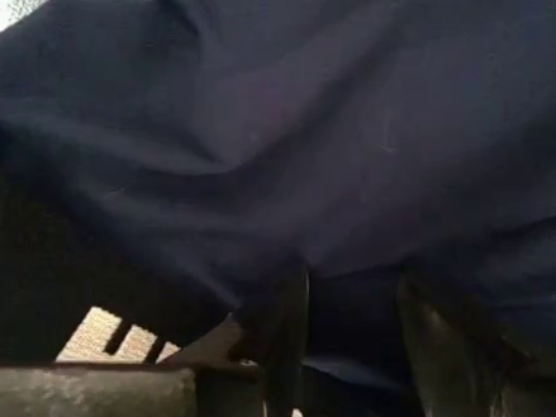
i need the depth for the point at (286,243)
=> approx. 111mm
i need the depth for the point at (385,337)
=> approx. 109mm
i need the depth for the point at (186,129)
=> approx. 108mm
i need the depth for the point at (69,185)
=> approx. 120mm
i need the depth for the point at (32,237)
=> approx. 119mm
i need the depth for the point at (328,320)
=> approx. 110mm
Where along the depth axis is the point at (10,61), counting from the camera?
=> approx. 116mm
